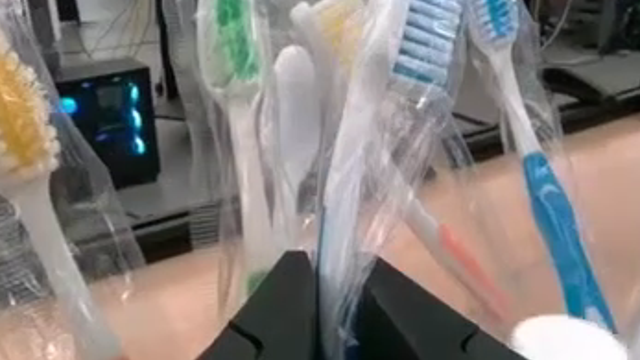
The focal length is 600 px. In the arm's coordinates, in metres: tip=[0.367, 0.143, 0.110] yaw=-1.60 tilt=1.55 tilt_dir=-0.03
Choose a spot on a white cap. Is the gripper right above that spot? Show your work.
White cap: pixel (570, 346)
Going straight down, the gripper lands at: (333, 274)
Gap right in the image ≈ 0.049 m
Gap up in the image ≈ 0.003 m
Image right, in the arm's axes = (cos(yaw), sin(yaw)) = (cos(-1.60), sin(-1.60)) = (-0.029, -1.000)
Image up, in the arm's axes = (-sin(yaw), cos(yaw)) = (1.000, -0.029)
Move = gap right · image right + gap up · image up = 0.049 · (-0.029, -1.000) + 0.003 · (1.000, -0.029) = (0.002, -0.049) m
Target = tip + move = (0.367, 0.143) + (0.002, -0.049) = (0.369, 0.094) m
Distance to move = √(0.002² + (-0.049)²) = 0.049 m
Lined up (within 0.02 m)? 0.049 ≥ 0.02, so no
